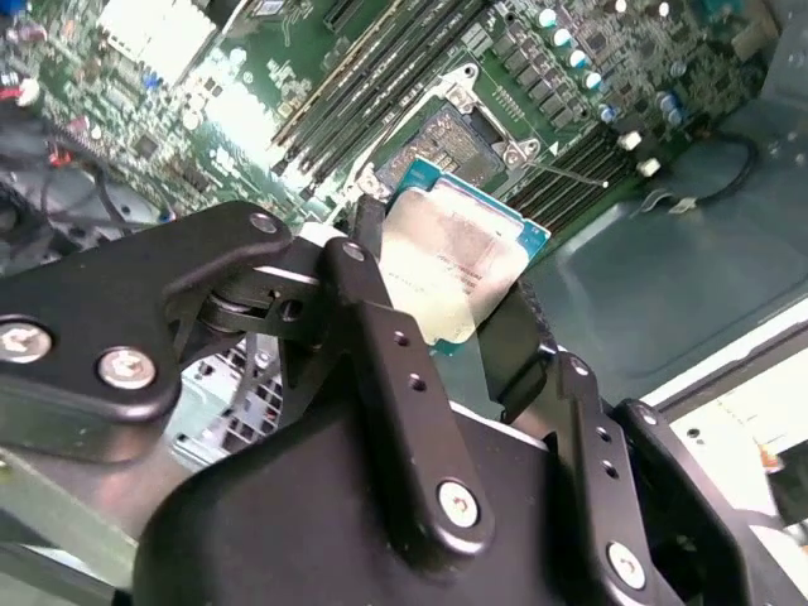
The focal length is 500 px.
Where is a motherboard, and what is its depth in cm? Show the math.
Location: (291, 106)
Edge pixels: (48, 116), (722, 116)
Span in pixels = 722 - 48 = 674 px
Real span ~ 38.4 cm
Distance = focal length * real span / span in pixels = 500 * 38.4 / 674 = 28.5 cm
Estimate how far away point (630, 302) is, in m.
0.248
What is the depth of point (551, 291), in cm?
30.2
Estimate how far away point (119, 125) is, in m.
0.286
